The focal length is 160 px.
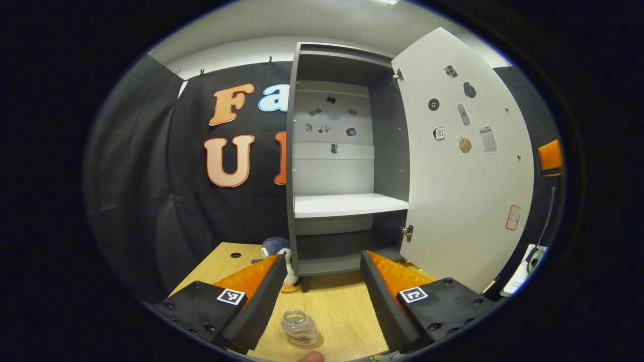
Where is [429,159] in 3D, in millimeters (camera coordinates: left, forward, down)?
(-287, 349, -71)

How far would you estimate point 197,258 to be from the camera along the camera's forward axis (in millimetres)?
694

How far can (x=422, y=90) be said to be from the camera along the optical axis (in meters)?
0.32

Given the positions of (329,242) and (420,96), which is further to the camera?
(329,242)

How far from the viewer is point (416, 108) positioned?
0.37 meters

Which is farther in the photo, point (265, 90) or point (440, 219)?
point (265, 90)

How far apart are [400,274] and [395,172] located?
1.662ft

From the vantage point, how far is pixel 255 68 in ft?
2.55

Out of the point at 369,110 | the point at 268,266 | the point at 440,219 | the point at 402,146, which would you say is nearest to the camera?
the point at 268,266

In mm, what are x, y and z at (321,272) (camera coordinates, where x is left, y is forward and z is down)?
(-3, 392, 290)

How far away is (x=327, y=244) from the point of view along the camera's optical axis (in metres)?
0.56

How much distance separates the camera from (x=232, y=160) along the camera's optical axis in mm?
783

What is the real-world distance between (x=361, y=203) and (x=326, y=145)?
340 mm

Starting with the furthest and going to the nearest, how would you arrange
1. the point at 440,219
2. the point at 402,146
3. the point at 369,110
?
the point at 369,110 → the point at 402,146 → the point at 440,219

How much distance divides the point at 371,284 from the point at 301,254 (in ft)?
1.46

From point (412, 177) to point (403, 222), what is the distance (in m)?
0.17

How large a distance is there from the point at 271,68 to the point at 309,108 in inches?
23.38

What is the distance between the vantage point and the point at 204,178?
2.526 ft

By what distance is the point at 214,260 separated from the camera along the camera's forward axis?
0.55m

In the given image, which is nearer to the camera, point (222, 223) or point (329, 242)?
point (329, 242)

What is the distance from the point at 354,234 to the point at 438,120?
0.57m

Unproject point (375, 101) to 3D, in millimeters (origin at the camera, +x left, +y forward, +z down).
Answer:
(-253, 631, -430)

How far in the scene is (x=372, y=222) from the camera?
69.9cm
